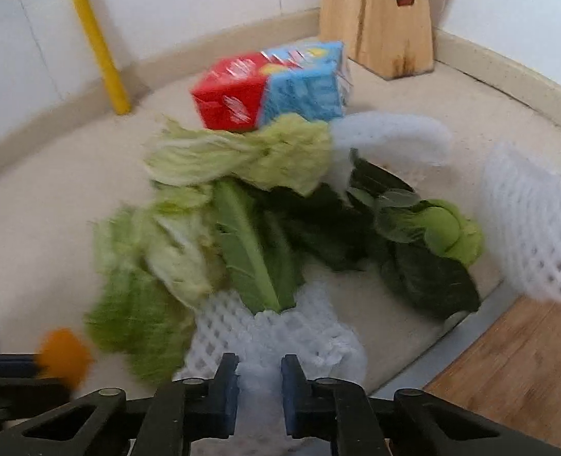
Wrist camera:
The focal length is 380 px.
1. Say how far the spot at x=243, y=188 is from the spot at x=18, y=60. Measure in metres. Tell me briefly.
About 0.346 metres.
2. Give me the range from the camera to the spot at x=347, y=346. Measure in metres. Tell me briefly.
Maybe 0.148 metres.
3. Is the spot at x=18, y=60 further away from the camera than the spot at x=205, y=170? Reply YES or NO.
YES
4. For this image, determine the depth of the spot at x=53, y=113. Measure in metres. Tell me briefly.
0.395 metres.
